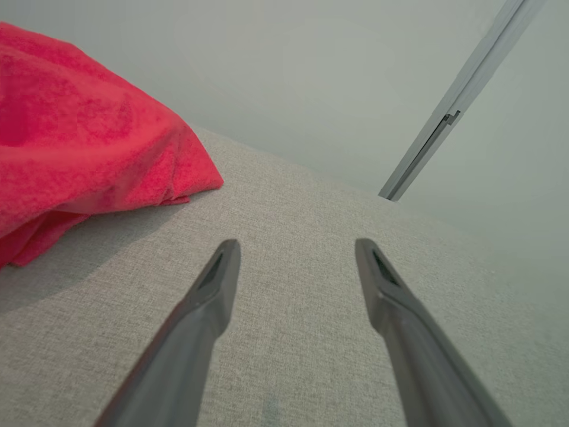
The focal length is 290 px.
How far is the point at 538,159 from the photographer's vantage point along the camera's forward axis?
561 mm

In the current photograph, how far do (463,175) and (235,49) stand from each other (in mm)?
518

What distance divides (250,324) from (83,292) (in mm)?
103

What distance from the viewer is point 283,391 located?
0.568 ft

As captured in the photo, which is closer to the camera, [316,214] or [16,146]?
[16,146]

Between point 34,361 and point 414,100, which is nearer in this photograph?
point 34,361

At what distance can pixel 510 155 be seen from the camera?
0.562 m

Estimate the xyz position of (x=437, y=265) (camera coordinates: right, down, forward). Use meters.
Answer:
(0.174, 0.061, 0.321)

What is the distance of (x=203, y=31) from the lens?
0.468m

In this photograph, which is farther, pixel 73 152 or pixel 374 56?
pixel 374 56

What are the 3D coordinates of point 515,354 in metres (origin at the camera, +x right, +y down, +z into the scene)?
(0.221, 0.136, 0.259)

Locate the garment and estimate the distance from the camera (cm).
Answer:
[32, 136], 15.4 cm

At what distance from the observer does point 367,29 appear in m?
0.450

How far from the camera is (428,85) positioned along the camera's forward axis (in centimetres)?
49.5

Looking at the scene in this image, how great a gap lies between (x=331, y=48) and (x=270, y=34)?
0.337 feet

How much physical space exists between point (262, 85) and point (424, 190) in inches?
15.85

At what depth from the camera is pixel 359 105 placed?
0.520m

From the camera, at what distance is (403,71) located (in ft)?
1.588
